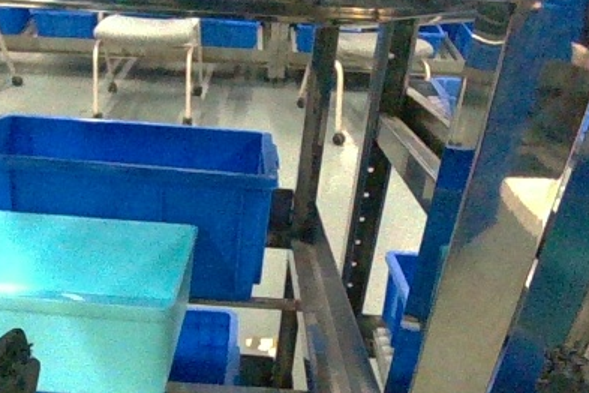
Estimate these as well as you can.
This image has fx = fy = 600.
Operator: Quick one: lateral offset from the jaws to the rack at (516, 288)? Answer in inches.
Robot: 4.4 inches to the right
Operator: The rack at (516, 288): still ahead of the fingertips after they advance 4 inches in the direction they face?
Robot: yes
